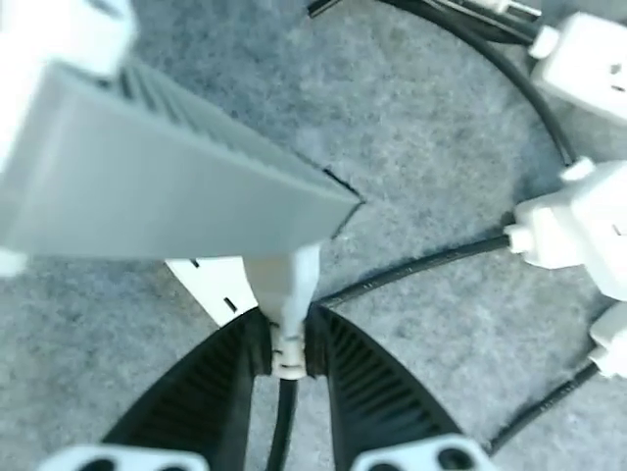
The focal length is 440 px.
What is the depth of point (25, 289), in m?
0.18
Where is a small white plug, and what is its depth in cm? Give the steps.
Location: (608, 331)
Endpoints: (607, 310), (607, 377)
Span in the image = 377 - 310 = 67 px
Actual span ≈ 3.0 cm
Depth = focal length × actual span / span in the image = 440 × 3.0 / 67 = 19.7 cm
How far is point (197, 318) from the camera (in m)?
0.19
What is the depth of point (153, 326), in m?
0.19
